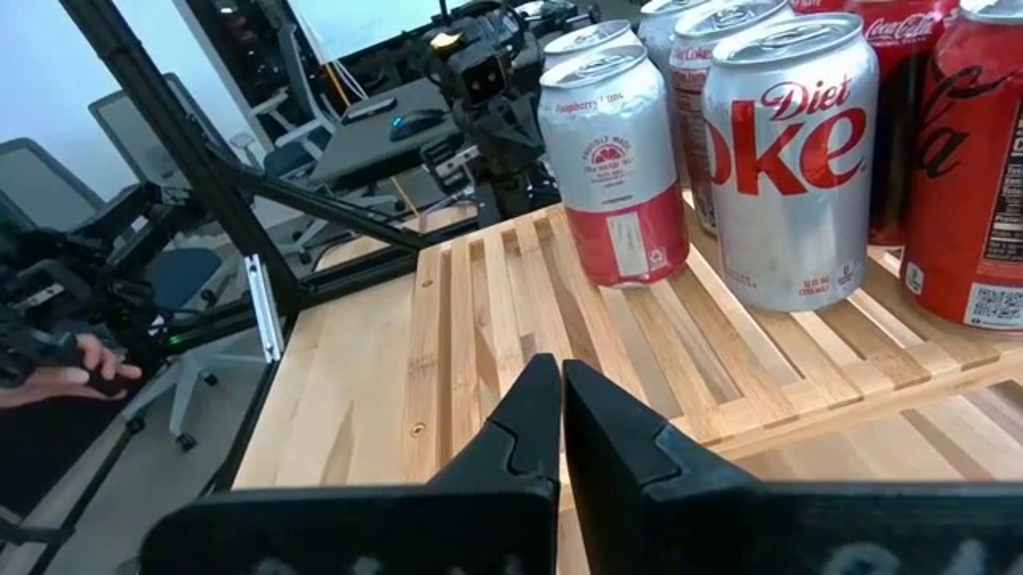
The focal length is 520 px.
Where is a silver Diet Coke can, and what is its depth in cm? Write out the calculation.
Location: (563, 45)
Edge pixels: (543, 53), (631, 31)
Size in the image = sqrt((631 - 543)**2 + (53 - 31)**2) = 91 px
Actual size ~ 5.3 cm
Distance from the camera = focal length * actual size / size in the image = 520 * 5.3 / 91 = 30.3 cm
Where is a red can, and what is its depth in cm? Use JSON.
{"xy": [964, 224], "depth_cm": 18.6}
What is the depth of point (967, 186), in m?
0.180
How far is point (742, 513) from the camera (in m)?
0.038
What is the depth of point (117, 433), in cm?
224.4
